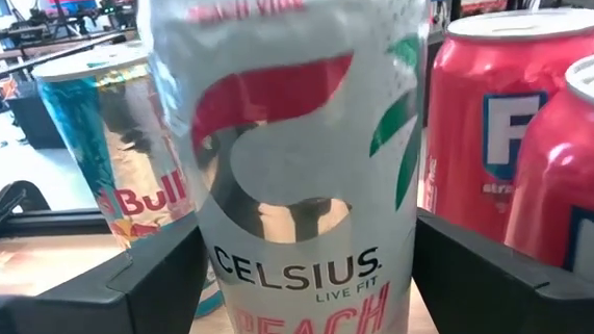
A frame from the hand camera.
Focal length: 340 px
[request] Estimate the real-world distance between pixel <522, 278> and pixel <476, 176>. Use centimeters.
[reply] About 8.5 centimeters
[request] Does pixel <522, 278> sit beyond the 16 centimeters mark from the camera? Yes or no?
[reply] No
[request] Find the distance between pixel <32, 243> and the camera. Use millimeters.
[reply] About 331 millimeters
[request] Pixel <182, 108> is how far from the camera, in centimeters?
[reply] About 6.5 centimeters
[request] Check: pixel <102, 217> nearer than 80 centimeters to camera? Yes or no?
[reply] Yes
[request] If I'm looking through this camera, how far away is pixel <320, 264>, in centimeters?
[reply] About 7.4 centimeters
